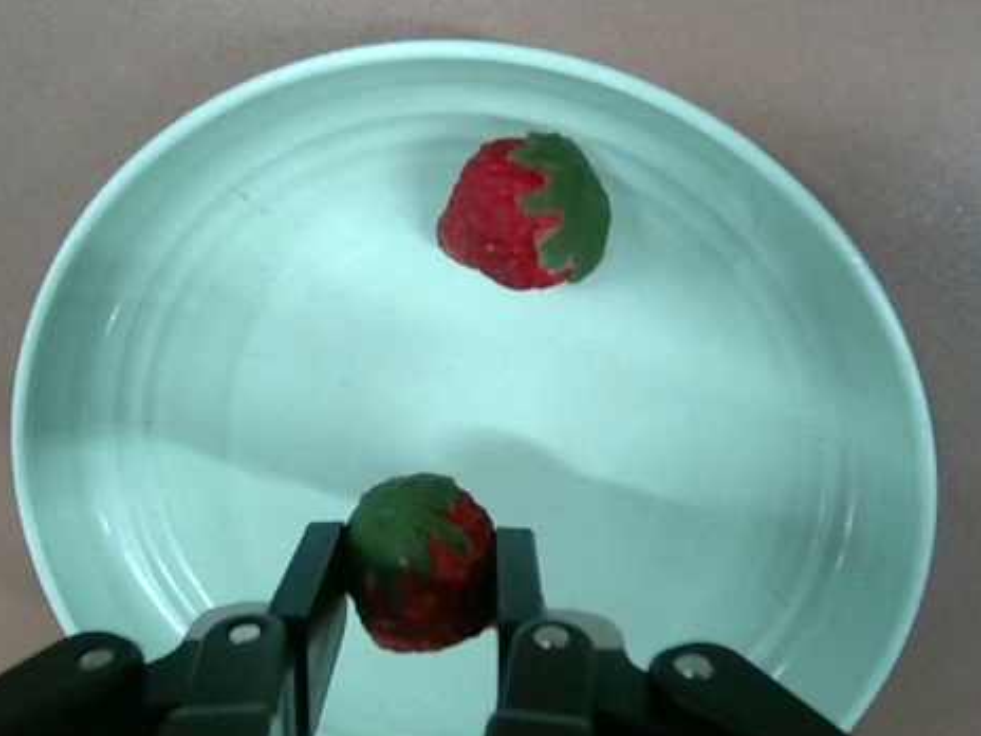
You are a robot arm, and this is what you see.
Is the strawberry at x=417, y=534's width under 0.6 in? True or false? False
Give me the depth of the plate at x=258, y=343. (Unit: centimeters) ~19.4 cm
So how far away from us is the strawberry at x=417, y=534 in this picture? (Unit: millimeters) ~144 mm
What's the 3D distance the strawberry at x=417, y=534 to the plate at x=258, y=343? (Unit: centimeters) ~7.1 cm
